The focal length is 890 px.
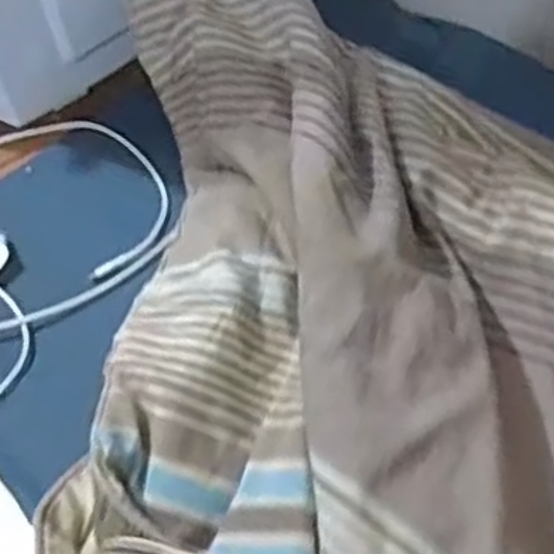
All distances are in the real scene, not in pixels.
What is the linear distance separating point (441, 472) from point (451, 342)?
9.1 centimetres

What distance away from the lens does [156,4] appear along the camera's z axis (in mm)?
836

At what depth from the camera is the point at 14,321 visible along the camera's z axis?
0.772 m

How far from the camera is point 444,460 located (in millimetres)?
590

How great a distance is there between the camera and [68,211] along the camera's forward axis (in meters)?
0.836

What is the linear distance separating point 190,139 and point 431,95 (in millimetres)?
230

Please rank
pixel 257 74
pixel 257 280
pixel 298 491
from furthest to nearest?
pixel 257 74
pixel 257 280
pixel 298 491

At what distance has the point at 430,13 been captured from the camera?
2.962ft

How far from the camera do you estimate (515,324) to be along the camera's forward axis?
0.688 meters

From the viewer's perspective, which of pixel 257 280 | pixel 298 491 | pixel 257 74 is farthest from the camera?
pixel 257 74

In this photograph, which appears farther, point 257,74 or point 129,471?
point 257,74

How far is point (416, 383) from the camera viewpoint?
1.996 feet

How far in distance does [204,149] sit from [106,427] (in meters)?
0.298

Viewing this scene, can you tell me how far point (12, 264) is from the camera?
31.98 inches

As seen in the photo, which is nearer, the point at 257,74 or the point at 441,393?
the point at 441,393

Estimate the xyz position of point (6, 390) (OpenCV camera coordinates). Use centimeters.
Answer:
(-21.9, 9.0, 74.1)

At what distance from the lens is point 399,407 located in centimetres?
60.0

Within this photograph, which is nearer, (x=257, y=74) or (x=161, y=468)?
(x=161, y=468)

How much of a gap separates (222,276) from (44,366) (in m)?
0.172

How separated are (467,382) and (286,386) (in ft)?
0.427

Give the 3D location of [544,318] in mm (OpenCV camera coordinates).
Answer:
(196, 29, 663)

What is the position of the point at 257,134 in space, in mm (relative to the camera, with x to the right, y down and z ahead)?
(-17, -126, 778)

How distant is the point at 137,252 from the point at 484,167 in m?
0.314
